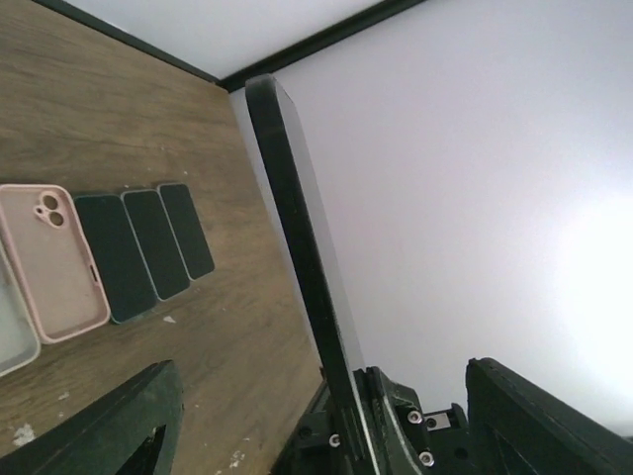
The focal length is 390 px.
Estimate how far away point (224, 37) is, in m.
0.736
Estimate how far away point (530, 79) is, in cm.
76.3
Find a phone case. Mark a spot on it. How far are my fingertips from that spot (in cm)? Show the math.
Where the fingertips would meet: at (322, 382), depth: about 9.5 cm
Phone case: at (49, 254), depth: about 37.4 cm
Forward = object depth - fingertip depth = 37.4 - 9.5 = 27.9 cm
Right of the fingertips: about -26.4 cm
Down from the fingertips: about -2.1 cm
Total distance = sqrt(forward^2 + right^2 + down^2) = sqrt(27.9^2 + (-26.4)^2 + (-2.1)^2) = 38.5 cm
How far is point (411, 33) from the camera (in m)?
0.813
